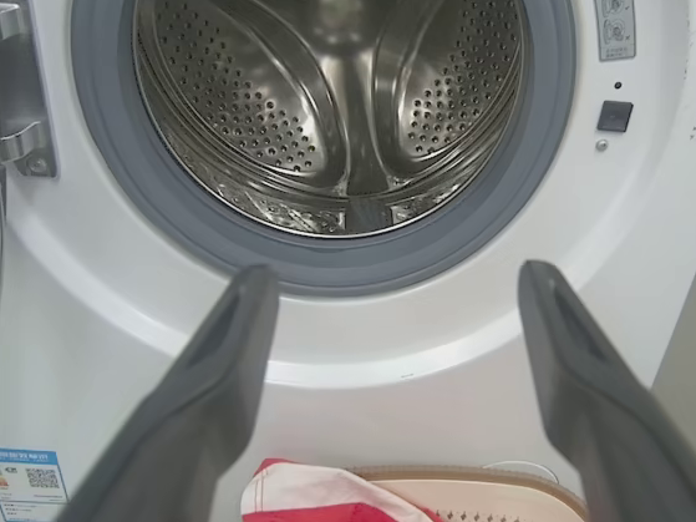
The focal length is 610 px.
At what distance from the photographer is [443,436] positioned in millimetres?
563

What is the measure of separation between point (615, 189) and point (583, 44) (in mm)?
119

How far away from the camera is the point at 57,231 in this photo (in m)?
0.477

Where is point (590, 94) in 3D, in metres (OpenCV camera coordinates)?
(0.176, -0.120, 0.420)

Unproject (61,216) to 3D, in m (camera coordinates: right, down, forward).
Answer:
(-0.214, -0.034, 0.472)

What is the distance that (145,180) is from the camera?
1.502ft

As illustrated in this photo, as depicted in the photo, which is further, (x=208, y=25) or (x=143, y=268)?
(x=208, y=25)

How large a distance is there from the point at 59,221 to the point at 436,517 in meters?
0.418

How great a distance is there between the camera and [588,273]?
0.475 m

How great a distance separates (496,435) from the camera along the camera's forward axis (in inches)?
22.22

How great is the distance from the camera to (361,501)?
55.2 centimetres

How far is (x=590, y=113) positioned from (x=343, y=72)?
1.365ft

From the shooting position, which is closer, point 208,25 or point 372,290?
point 372,290

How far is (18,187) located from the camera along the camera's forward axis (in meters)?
0.457

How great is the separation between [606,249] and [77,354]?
0.434 meters

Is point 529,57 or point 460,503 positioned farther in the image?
point 460,503

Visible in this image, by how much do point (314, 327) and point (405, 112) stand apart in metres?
0.375

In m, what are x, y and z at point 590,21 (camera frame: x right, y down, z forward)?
(0.166, -0.163, 0.394)

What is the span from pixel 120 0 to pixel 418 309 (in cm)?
32.0

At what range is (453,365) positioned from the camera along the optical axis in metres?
0.520

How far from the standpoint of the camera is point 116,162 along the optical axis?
1.469 feet
